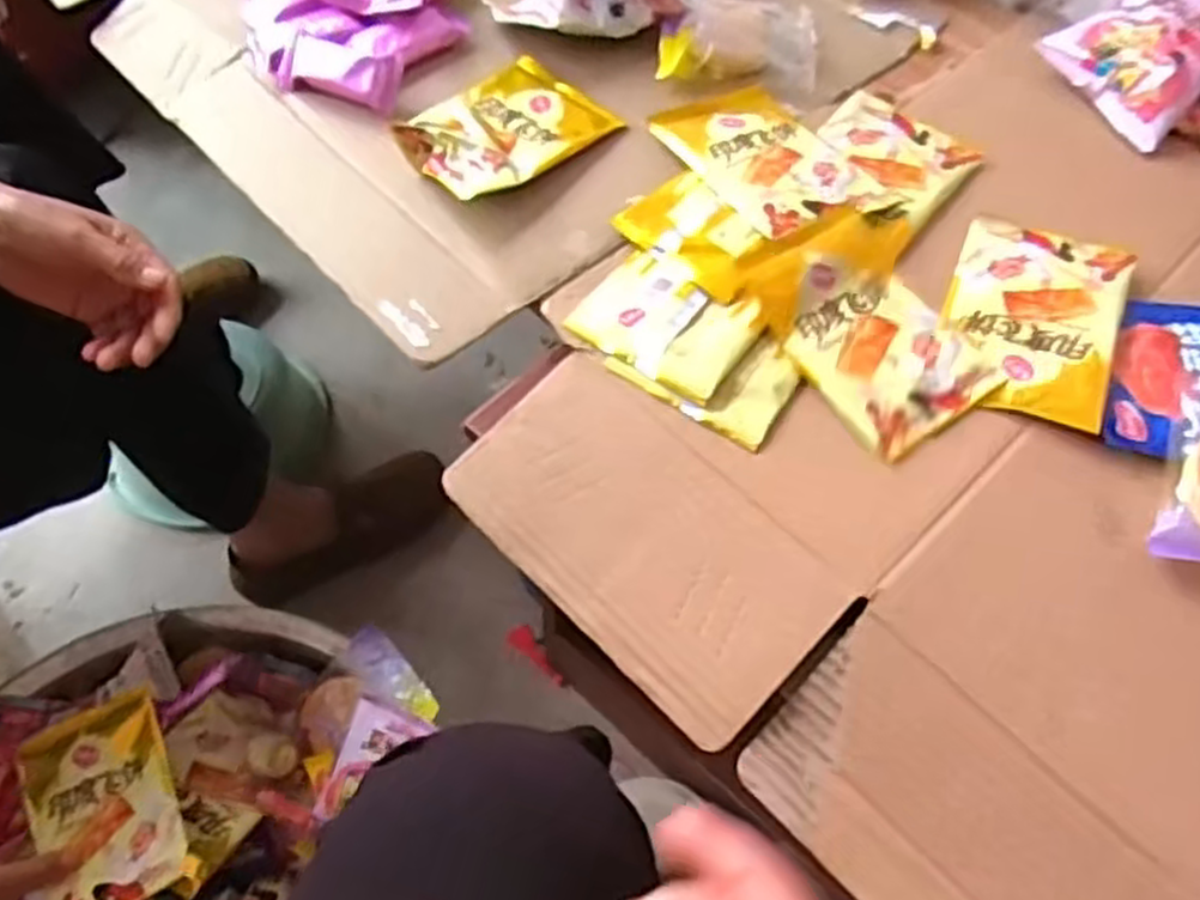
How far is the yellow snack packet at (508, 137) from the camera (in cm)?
63.2
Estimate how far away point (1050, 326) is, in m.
0.56
